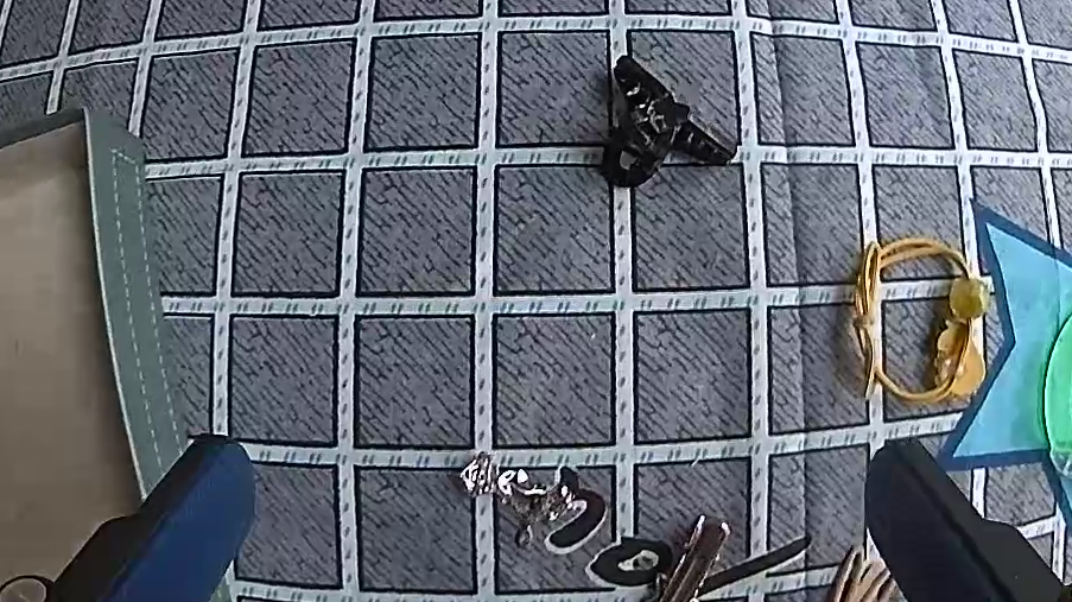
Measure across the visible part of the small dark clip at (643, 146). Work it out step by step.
Actual size ≈ 3.1 cm
Endpoints: (612, 182), (680, 104)
Size in pixels = √((680 - 612)² + (182 - 104)²) = 103 px
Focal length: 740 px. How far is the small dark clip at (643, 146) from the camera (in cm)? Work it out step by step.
Distance = focal length × actual size / size in pixels = 740 × 3.1 / 103 = 22.3 cm
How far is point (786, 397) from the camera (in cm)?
20.8
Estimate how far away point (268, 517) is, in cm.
19.7
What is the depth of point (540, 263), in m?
0.213
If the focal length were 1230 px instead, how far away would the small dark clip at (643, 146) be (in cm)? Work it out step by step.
Distance = focal length × actual size / size in pixels = 1230 × 3.1 / 103 = 37.0 cm
